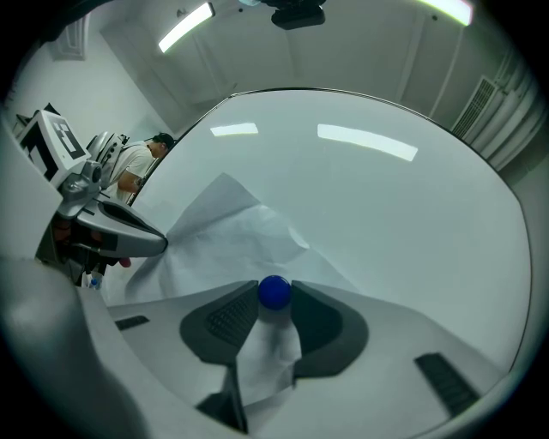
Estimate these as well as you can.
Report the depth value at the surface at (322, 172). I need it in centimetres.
Roughly 14.5 cm
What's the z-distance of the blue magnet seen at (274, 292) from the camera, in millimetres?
Roughly 108 mm
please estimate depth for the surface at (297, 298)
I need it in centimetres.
Roughly 9.6 cm
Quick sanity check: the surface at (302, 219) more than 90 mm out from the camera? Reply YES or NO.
YES
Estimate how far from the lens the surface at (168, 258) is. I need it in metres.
Roughly 0.139 m
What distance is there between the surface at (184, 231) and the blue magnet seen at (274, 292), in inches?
Roughly 5.3 in
